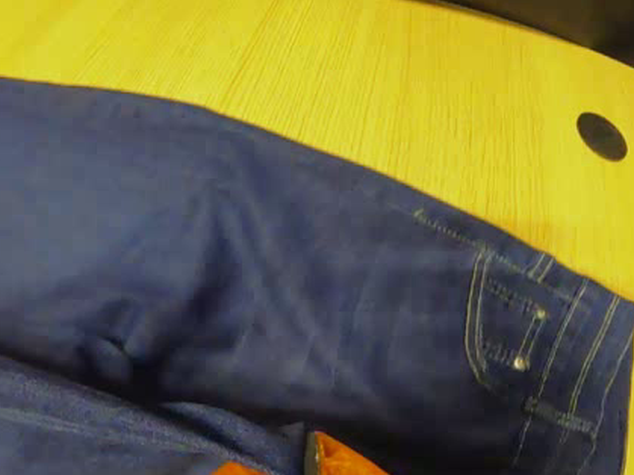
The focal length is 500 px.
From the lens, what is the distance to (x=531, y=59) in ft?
1.345

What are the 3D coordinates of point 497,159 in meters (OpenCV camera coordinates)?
(0.133, -0.067, 0.348)

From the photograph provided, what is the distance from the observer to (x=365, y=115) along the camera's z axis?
0.342 metres

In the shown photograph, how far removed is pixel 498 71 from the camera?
393 mm

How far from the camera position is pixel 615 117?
1.310ft

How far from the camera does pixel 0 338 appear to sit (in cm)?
21.9

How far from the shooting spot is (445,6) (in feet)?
1.385

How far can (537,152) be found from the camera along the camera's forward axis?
361mm

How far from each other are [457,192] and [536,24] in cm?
24.5

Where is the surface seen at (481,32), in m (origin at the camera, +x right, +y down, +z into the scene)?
(0.156, -0.218, 0.413)

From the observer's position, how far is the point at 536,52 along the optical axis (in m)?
0.417

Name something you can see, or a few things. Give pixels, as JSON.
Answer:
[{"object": "jeans", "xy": [170, 273]}, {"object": "yellow wood-grain bench", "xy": [291, 59]}]

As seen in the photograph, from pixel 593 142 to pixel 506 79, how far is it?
0.097 metres
